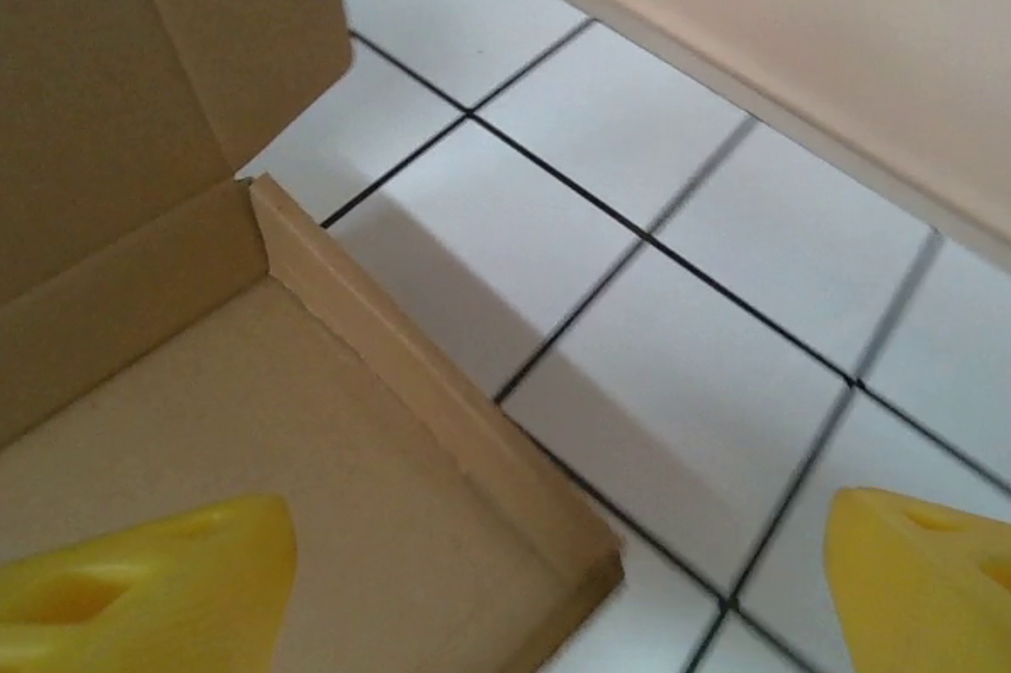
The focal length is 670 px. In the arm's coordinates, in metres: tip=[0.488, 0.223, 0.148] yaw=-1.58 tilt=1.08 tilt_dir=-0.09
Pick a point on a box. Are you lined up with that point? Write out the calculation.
Box: at (197, 349)
Where the gripper would land if lowered vertically: (497, 642)
Offset right in the picture ≈ -0.109 m
Offset up in the picture ≈ 0.090 m
Picture right, in the arm's axes = (cos(yaw), sin(yaw)) = (cos(-1.58), sin(-1.58)) = (-0.009, -1.000)
Picture up, in the arm's axes = (-sin(yaw), cos(yaw)) = (1.000, -0.009)
Move = offset right × picture right + offset up × picture up = -0.109 × (-0.009, -1.000) + 0.090 × (1.000, -0.009) = (0.091, 0.108) m
Target = tip + move = (0.488, 0.223) + (0.091, 0.108) = (0.579, 0.331) m
Length of the move = √(0.091² + 0.108²) = 0.141 m
Lined up (within 0.02 m)? 0.141 ≥ 0.02, so no
